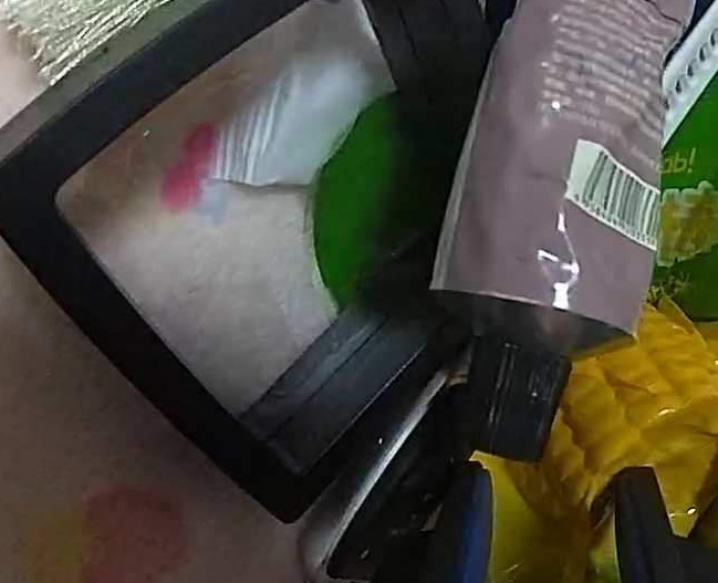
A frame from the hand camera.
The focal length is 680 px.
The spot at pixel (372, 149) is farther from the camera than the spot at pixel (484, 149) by 1 inch.
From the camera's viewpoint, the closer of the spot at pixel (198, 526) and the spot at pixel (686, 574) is the spot at pixel (686, 574).
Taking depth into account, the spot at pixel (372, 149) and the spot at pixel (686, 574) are 3 inches apart.
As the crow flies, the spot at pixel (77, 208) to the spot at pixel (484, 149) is 2 inches.
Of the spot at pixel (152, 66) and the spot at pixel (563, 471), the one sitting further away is the spot at pixel (563, 471).
